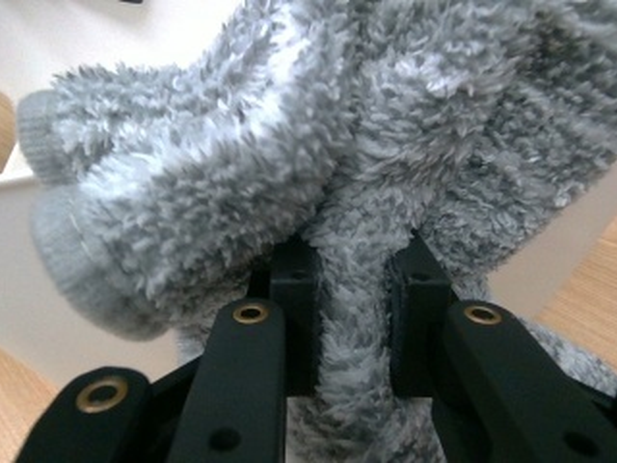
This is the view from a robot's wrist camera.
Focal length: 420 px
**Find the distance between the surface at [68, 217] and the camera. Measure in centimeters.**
7.7 centimeters

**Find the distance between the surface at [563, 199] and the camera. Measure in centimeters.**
8.7 centimeters

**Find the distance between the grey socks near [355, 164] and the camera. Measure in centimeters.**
8.2 centimeters

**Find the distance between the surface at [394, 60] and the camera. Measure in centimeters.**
7.5 centimeters

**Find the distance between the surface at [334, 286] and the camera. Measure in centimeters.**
8.5 centimeters

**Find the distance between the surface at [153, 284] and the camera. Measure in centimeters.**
7.8 centimeters

